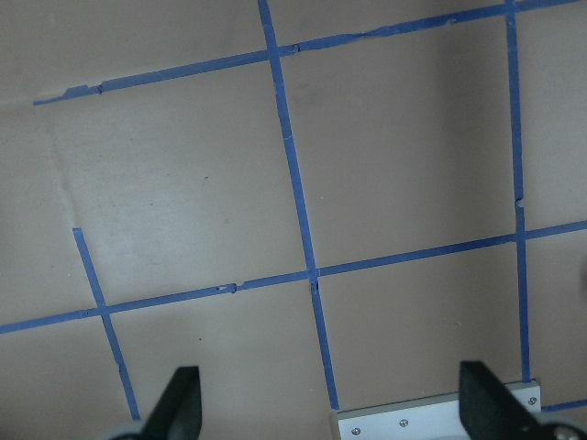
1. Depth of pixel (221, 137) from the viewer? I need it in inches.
17.4 inches.
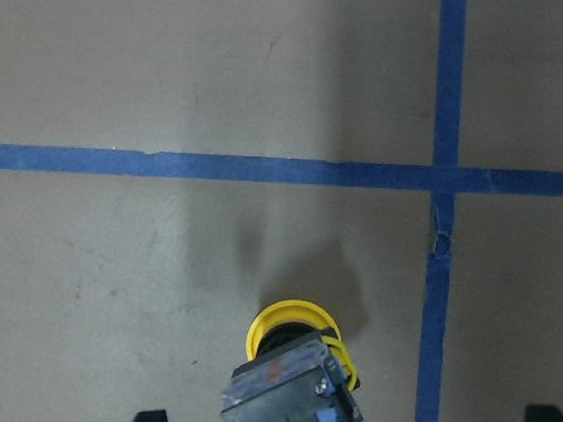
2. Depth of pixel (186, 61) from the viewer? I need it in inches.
9.0 inches.
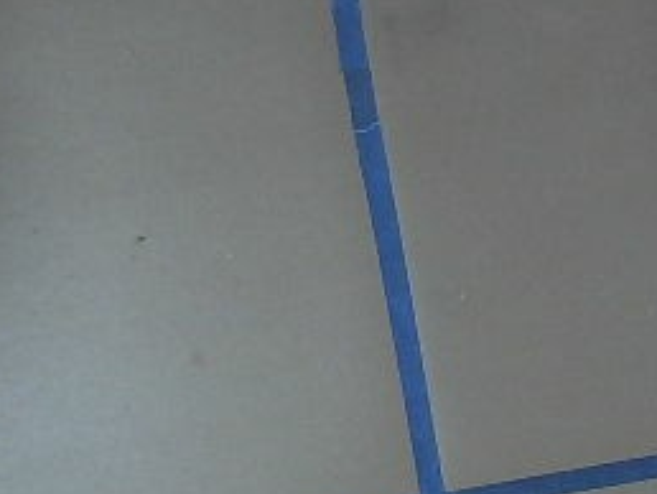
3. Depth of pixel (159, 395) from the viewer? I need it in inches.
18.5 inches.
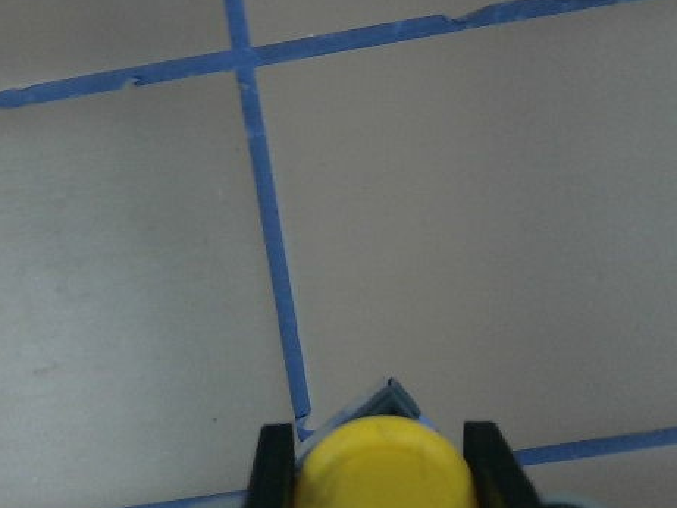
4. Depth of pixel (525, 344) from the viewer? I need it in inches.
14.6 inches.
